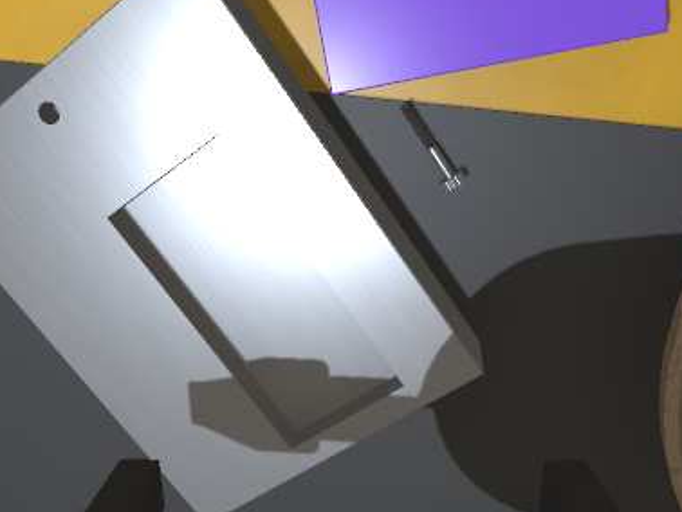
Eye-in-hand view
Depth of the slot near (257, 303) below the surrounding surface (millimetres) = 10
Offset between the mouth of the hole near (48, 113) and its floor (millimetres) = 8
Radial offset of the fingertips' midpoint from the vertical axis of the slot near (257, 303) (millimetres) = 44
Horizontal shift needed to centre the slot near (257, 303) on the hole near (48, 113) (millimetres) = 73
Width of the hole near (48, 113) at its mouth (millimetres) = 6
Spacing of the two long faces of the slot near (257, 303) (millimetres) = 40
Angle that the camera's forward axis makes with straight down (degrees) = 19
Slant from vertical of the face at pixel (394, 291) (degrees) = 90
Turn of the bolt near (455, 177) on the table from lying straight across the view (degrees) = 55
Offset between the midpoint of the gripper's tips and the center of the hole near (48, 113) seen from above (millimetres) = 117
